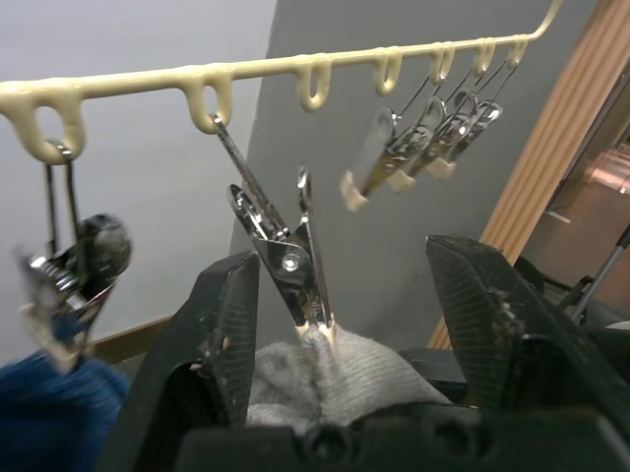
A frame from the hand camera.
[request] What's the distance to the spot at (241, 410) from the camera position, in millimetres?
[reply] About 77 mm.
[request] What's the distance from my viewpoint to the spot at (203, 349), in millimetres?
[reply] About 66 mm.
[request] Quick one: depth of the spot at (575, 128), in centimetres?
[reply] About 36.8 cm.
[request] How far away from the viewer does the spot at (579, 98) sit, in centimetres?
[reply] About 35.7 cm.
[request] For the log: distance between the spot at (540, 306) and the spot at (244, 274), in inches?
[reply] About 2.4 in.
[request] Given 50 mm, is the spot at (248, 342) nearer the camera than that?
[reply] Nope.
